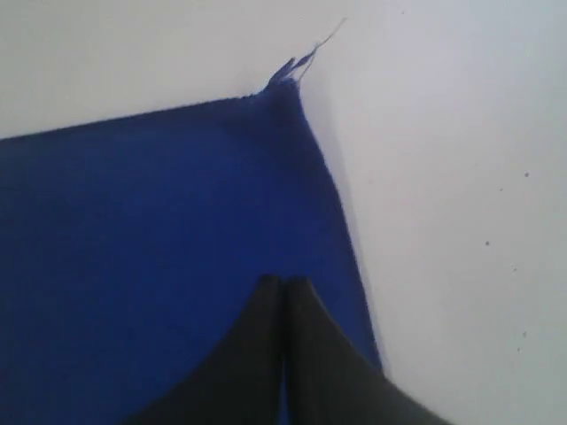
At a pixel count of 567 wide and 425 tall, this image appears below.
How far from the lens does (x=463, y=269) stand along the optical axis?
0.779 ft

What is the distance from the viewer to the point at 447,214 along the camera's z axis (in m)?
0.247

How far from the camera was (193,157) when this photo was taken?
0.264 metres

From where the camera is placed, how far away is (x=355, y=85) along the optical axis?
0.902 ft

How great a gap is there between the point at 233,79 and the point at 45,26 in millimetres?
137

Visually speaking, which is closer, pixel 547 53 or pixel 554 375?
pixel 554 375

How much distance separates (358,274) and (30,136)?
0.709 feet

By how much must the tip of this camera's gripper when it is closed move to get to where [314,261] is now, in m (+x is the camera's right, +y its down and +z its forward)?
(0.019, 0.006, 0.121)

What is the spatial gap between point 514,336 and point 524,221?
2.46 inches

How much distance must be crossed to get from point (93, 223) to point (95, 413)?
0.100m

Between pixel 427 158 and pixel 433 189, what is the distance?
0.063ft

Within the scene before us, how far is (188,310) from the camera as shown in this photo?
237 mm

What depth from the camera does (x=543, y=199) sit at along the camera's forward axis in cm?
24.7

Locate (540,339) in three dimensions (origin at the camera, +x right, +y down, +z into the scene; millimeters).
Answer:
(132, 75, 225)

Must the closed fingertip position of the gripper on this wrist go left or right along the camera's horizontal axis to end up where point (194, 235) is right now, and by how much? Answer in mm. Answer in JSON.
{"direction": "left", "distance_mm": 50}

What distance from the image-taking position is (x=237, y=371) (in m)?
0.073

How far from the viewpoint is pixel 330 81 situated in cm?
27.6

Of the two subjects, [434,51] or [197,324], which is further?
[434,51]

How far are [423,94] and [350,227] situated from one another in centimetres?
9.7

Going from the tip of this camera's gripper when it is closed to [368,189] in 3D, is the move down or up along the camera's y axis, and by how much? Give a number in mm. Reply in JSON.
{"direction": "up", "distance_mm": 34}

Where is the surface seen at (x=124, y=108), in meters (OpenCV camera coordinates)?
(-0.100, -0.053, 0.277)

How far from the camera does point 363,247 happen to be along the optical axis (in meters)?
0.243

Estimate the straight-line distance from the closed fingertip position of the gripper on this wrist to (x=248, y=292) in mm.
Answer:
121

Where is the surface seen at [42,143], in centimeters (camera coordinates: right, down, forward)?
(-14.8, -3.0, 27.2)
